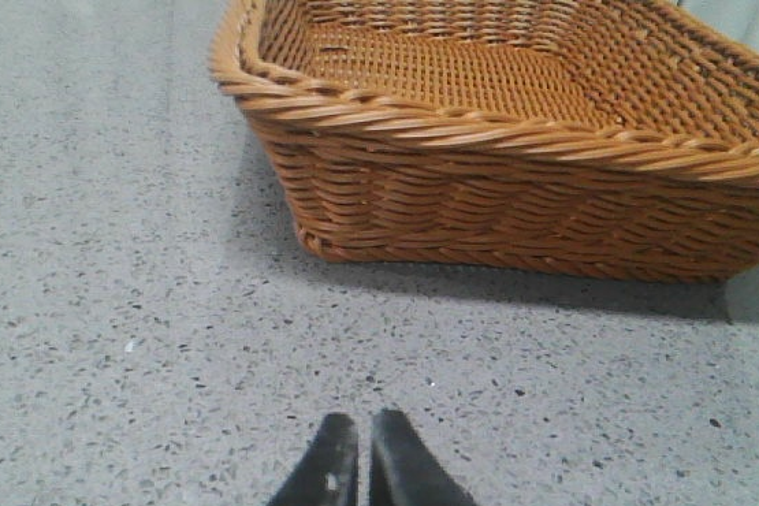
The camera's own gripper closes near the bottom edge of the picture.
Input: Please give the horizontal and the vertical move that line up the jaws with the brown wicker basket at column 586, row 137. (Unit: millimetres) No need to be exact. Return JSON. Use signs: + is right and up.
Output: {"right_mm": 64, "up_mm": 48}
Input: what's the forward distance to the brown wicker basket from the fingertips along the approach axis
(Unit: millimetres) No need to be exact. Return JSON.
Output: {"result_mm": 96}
